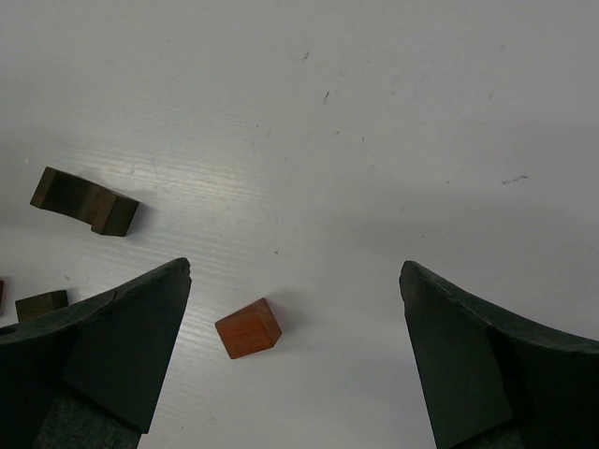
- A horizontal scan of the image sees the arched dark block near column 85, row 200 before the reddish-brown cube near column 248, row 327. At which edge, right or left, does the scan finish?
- Right
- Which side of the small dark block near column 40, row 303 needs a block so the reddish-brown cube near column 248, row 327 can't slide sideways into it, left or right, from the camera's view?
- Right
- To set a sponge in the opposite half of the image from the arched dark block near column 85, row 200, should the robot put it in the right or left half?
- Right
